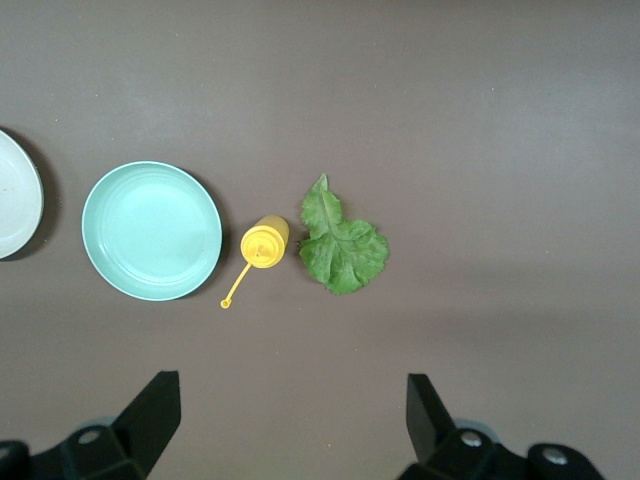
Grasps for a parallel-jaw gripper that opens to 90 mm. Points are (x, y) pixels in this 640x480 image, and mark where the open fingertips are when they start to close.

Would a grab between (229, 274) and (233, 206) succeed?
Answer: No

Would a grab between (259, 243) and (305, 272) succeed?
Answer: No

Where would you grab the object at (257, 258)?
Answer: [[244, 223], [287, 264]]

